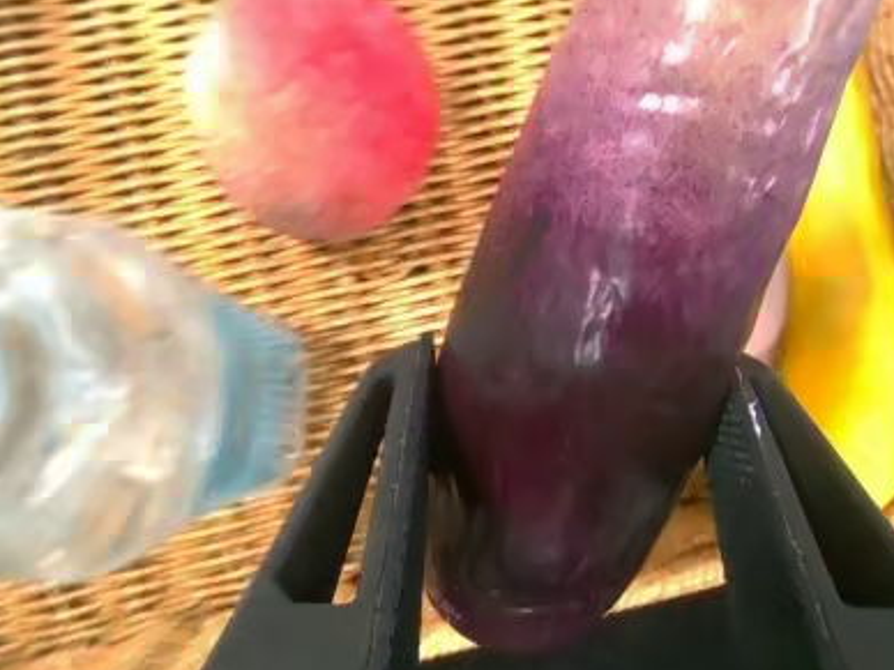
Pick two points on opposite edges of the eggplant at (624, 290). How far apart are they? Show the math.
Actual span ≈ 3.9 cm
Opposite edges: (482, 234), (745, 339)
Span in the image = √((745 - 482)² + (339 - 234)²) = 283 px
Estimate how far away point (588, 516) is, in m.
0.11
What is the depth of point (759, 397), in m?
0.10
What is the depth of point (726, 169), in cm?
8.8
